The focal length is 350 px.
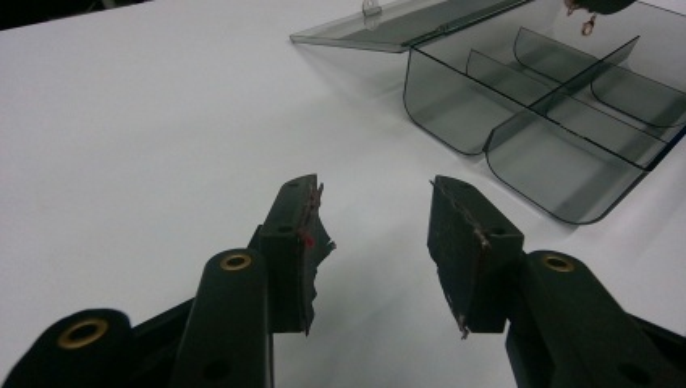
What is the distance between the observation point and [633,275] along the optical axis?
0.490 feet

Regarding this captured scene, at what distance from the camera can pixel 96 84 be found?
0.236 m

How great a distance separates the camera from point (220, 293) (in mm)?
63

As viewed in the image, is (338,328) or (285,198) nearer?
(285,198)

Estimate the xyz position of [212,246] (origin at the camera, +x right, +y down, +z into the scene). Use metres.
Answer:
(-0.057, 0.023, 0.154)

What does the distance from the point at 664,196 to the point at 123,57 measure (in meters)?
0.358

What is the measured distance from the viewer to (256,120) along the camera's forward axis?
0.215 metres

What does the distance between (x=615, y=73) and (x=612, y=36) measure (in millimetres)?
32

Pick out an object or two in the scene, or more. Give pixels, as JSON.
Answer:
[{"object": "box", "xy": [557, 122]}]

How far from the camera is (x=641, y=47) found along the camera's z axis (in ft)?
0.826

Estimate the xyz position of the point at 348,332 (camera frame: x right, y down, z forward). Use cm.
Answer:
(0.3, 5.2, 13.1)

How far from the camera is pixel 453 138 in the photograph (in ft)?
0.641

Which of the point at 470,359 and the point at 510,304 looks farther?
the point at 470,359

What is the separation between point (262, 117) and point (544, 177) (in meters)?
0.158

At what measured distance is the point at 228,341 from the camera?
0.174ft

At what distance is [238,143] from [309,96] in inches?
2.42

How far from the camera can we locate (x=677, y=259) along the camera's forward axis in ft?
0.511

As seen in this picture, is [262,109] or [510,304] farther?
[262,109]
